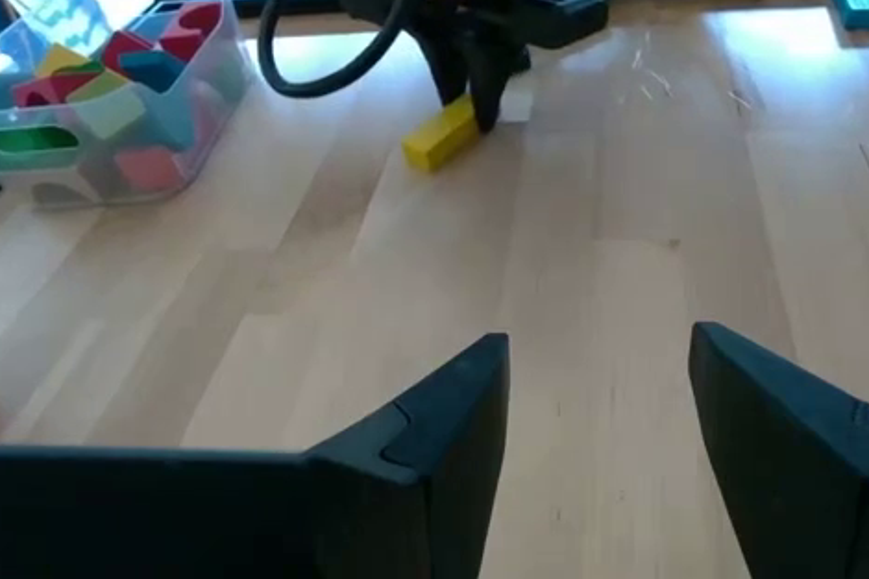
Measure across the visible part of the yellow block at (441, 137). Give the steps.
True size ≈ 5.3 cm
Edges: (408, 162), (472, 115)
Size in pixels = √((472 − 408)² + (162 − 115)²) = 79 px
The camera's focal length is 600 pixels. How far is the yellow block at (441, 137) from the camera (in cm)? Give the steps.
Distance = focal length × true size ÷ size in pixels = 600 × 5.3 ÷ 79 = 40.3 cm
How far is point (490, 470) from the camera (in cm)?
8.6
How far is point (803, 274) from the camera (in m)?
0.30
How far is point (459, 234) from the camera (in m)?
0.35
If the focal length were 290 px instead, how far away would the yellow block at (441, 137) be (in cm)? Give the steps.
Distance = focal length × true size ÷ size in pixels = 290 × 5.3 ÷ 79 = 19.5 cm
